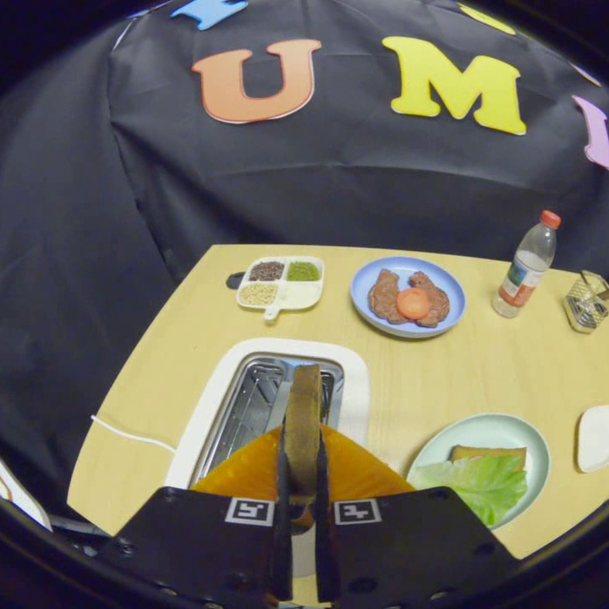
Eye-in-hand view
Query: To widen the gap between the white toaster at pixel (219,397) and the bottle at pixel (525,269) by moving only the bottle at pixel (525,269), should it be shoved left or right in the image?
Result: right
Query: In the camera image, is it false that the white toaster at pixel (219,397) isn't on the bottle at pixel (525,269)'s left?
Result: yes
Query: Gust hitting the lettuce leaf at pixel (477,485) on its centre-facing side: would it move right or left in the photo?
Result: right
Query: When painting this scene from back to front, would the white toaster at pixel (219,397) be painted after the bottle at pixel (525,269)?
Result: yes
